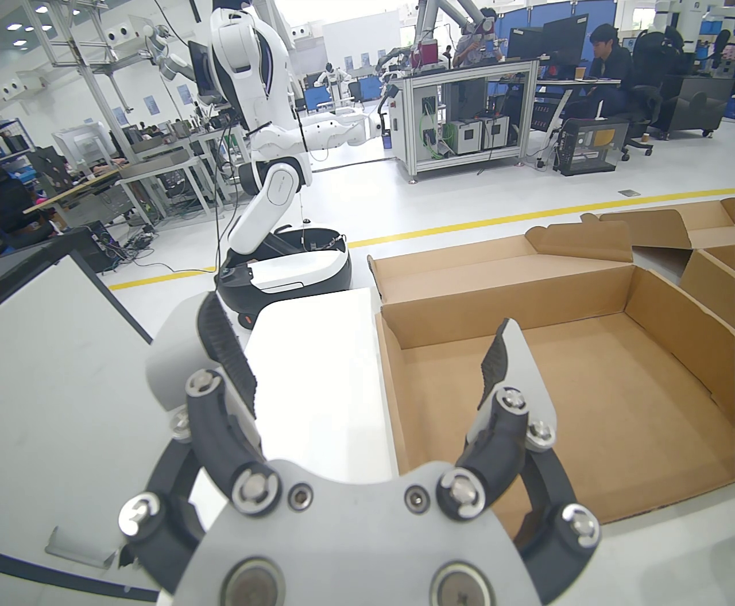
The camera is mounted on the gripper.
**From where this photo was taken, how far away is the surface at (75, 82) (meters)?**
3.275 meters

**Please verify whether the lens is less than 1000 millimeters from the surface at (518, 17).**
no

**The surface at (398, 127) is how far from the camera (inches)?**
109.7 inches

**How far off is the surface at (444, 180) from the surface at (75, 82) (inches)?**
200.5 inches

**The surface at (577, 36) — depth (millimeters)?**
1940 millimeters

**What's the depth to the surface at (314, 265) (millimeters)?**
1343 millimeters

